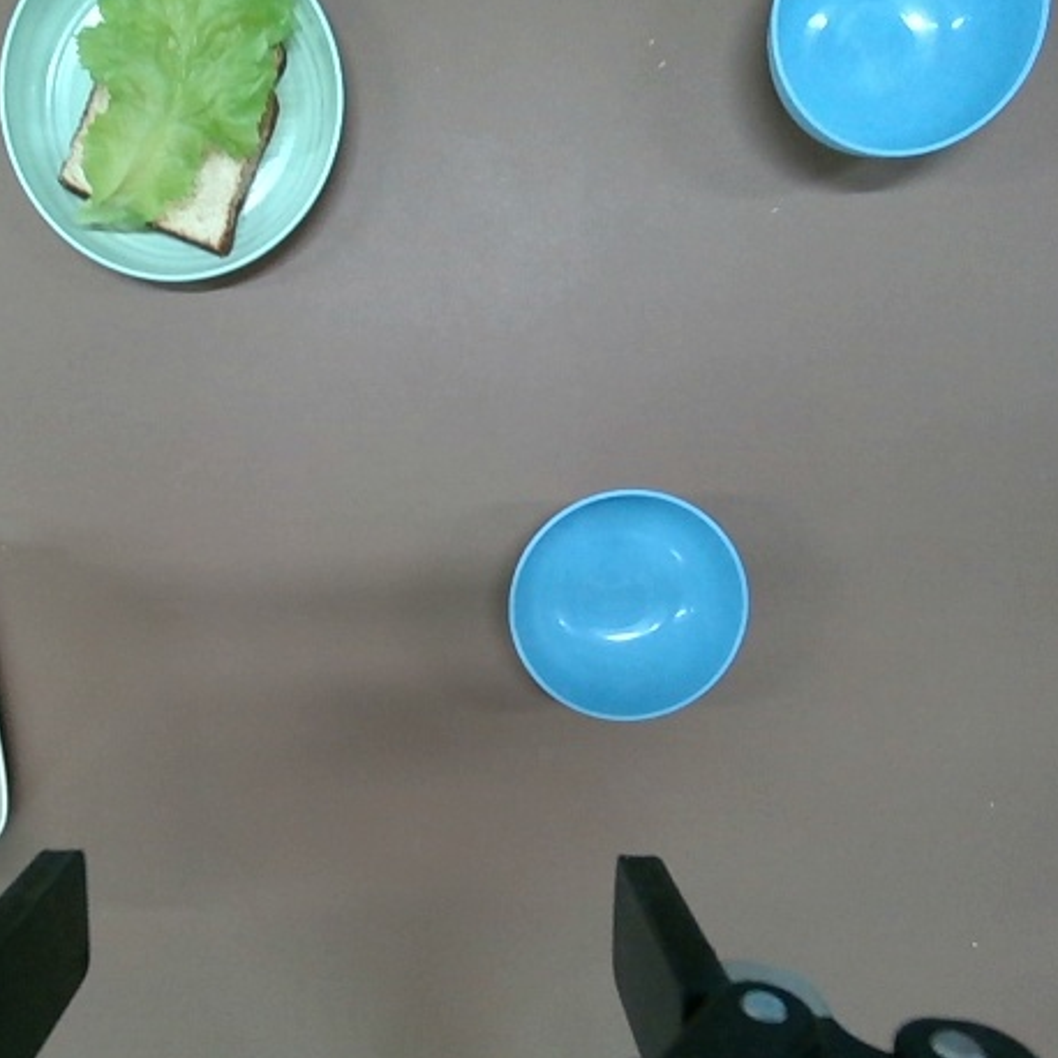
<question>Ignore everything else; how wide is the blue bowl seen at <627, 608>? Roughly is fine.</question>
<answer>About 134 millimetres</answer>
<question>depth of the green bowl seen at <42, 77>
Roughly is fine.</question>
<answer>About 515 millimetres</answer>
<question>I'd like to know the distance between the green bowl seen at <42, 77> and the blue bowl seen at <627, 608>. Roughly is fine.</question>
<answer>About 466 millimetres</answer>
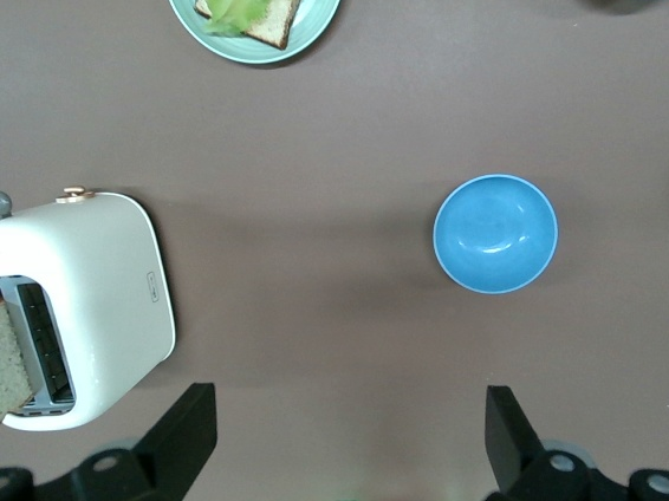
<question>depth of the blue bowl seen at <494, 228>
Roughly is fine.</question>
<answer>About 539 millimetres</answer>
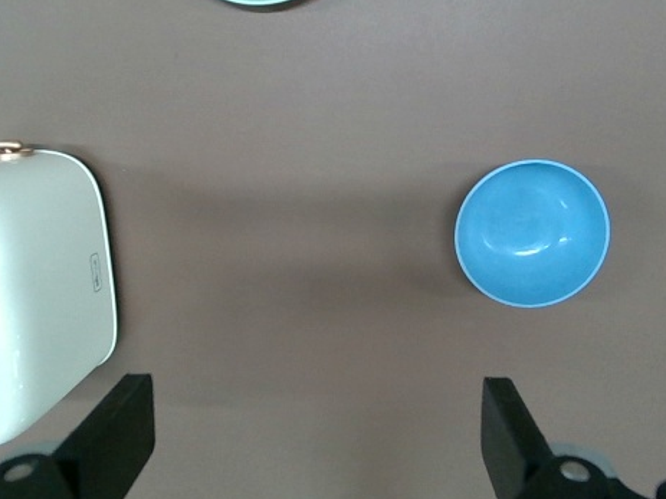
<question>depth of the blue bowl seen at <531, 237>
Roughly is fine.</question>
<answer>About 531 millimetres</answer>
